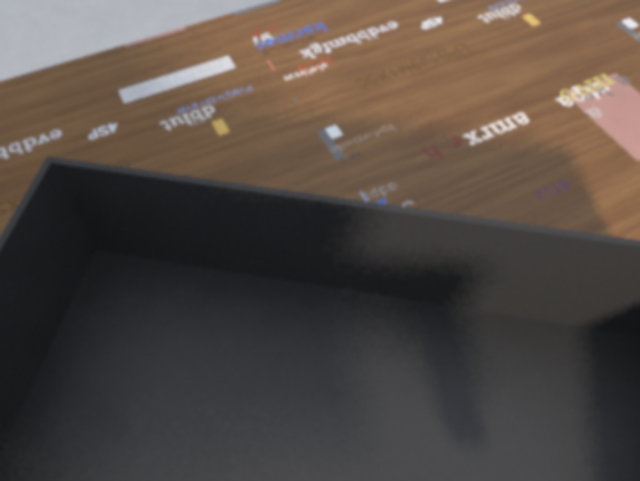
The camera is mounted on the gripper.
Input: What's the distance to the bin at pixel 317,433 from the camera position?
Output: It's about 7.9 inches away.
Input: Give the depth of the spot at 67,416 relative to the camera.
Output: Around 8.0 inches.
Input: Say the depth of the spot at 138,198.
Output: The spot at 138,198 sits about 8.1 inches away.
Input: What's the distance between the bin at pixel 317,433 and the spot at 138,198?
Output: It's about 3.8 inches.
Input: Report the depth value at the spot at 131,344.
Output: Roughly 8.6 inches from the viewpoint.
